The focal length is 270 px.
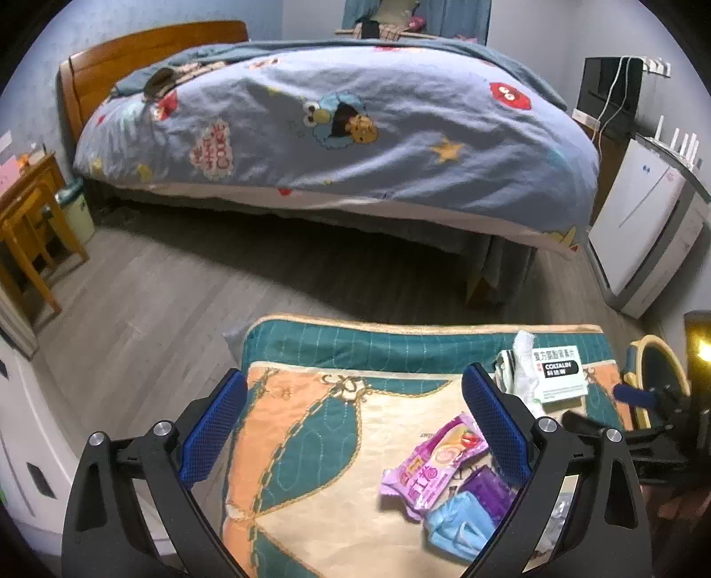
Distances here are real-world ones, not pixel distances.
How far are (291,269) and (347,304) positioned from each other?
18.5 cm

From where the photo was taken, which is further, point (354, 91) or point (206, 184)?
point (206, 184)

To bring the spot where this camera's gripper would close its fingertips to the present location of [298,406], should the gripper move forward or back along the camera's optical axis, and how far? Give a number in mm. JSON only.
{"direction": "forward", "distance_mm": 120}

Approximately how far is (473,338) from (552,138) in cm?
33.8

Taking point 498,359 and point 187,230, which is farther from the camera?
point 187,230

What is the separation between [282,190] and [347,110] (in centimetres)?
20.9

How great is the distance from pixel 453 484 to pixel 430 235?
43.9 centimetres

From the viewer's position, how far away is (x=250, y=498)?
18.2cm

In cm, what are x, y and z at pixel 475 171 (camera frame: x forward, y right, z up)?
(36.6, 18.6, 19.0)

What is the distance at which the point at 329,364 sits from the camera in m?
0.28

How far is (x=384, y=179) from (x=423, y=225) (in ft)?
0.42

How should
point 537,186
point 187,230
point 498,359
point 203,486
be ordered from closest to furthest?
point 498,359 → point 537,186 → point 203,486 → point 187,230

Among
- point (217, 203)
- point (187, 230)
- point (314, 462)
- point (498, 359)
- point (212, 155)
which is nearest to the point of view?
point (314, 462)

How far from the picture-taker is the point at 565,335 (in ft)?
1.01

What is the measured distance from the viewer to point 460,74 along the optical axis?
0.34m

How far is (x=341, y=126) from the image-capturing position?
16.80 inches

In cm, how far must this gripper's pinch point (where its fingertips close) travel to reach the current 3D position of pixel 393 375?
15.9

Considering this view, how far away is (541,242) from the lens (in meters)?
0.36

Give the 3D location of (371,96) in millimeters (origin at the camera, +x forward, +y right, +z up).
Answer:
(389, 28, 347)

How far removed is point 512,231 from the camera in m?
0.38

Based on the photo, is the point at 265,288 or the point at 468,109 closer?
the point at 468,109

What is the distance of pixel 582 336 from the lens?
305 mm

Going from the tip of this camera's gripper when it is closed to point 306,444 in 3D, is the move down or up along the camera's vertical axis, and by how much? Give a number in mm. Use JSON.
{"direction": "down", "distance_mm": 105}

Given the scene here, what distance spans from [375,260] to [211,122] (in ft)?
1.86

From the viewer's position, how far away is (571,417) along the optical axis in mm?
147

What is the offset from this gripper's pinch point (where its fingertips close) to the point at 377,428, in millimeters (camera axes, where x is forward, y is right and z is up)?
(110, 21, -94)

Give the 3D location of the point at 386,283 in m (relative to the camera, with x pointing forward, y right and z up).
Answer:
(0.679, 0.077, 0.025)
